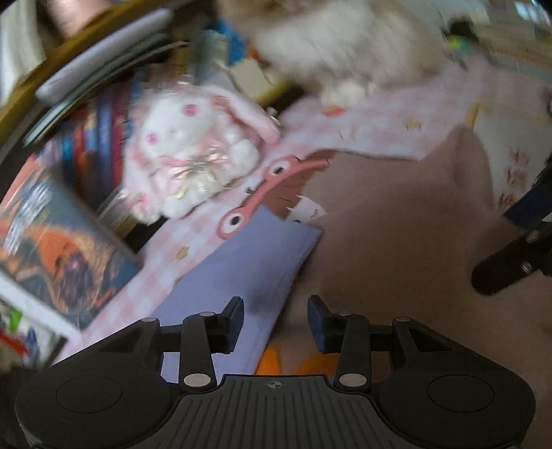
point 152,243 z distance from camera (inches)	12
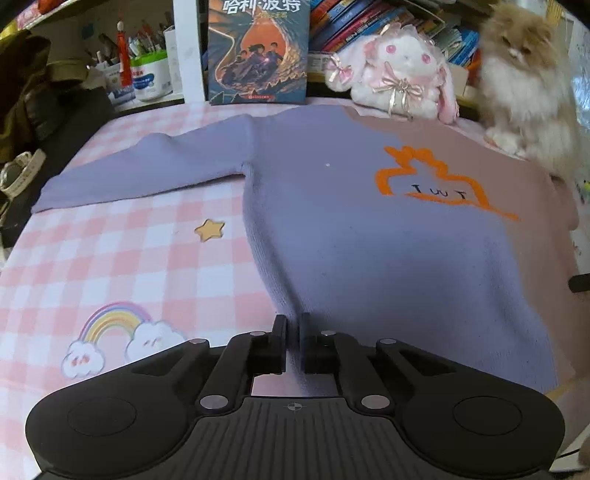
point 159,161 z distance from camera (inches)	11
